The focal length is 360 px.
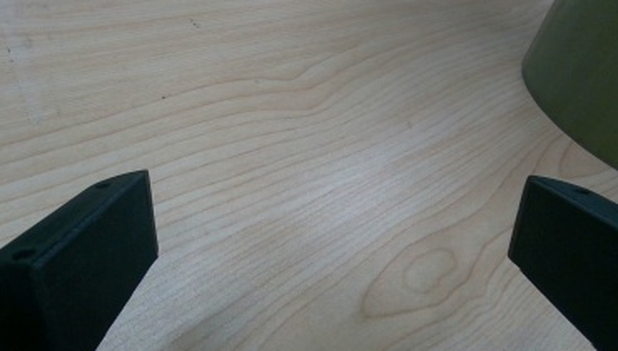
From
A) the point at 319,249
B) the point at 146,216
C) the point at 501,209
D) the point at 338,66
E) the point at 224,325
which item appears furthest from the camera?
the point at 338,66

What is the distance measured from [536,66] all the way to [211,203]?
0.203 meters

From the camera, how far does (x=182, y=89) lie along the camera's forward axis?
0.593ft

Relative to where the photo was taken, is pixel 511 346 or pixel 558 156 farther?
pixel 558 156

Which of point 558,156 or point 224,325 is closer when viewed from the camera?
point 224,325

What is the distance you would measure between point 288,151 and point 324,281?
2.45 inches

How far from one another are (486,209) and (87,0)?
0.259 m

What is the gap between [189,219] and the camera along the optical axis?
5.29 inches

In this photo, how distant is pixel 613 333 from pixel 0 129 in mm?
210

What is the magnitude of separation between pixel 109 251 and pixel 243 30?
18.6 centimetres

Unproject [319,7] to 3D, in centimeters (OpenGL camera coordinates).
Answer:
(0.8, 11.9, -25.7)

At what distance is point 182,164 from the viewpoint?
0.493 ft

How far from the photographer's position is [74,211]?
2.61 inches

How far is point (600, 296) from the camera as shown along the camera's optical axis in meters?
0.070

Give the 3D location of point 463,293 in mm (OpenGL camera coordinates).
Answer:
(55, -42, -129)

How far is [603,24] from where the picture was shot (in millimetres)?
175

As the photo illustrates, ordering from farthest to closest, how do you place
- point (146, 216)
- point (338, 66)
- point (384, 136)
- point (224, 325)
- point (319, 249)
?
point (338, 66) → point (384, 136) → point (319, 249) → point (224, 325) → point (146, 216)

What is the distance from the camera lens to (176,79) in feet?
0.607

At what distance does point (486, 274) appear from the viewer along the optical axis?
13.5 centimetres

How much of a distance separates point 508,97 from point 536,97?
0.65 inches

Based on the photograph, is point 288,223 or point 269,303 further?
point 288,223

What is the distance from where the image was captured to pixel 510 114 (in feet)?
0.665

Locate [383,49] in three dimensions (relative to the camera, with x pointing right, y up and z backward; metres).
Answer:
(0.047, 0.080, -0.230)
